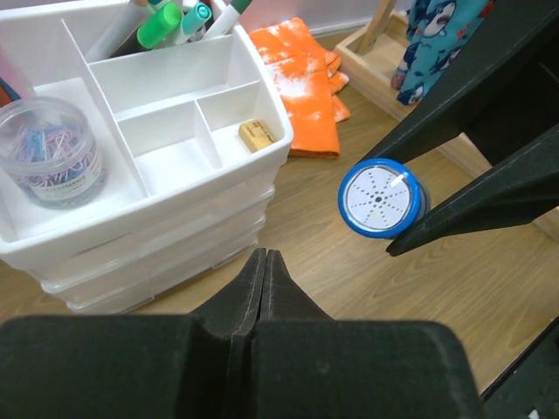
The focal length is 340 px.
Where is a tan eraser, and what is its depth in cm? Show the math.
Position in the image: (255, 134)
Endpoints: (244, 142), (266, 127)
Size in the image = sqrt((266 - 244)^2 + (142 - 127)^2) = 27 px
Actual size ≈ 2.5 cm
Distance = focal length * actual size / size in the image = 340 * 2.5 / 27 = 31.5 cm
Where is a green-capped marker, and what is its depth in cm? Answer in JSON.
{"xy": [163, 22], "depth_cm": 25.0}
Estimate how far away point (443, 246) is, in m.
0.568
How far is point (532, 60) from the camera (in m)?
0.141
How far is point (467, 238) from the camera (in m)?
0.588
